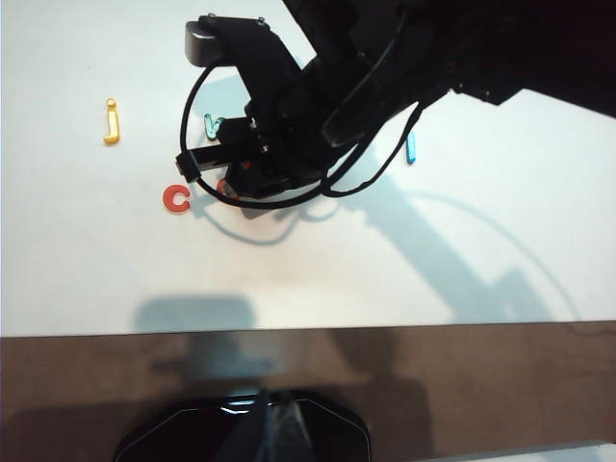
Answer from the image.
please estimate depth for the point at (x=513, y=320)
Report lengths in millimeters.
roughly 407 mm
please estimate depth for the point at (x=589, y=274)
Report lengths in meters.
roughly 0.431 m
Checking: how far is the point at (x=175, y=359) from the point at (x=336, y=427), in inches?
roughly 16.6 in
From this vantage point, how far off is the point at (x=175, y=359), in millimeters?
roughly 1078 mm
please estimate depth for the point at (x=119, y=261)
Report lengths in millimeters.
roughly 365 mm
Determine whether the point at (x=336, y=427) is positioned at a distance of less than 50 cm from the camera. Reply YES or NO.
NO
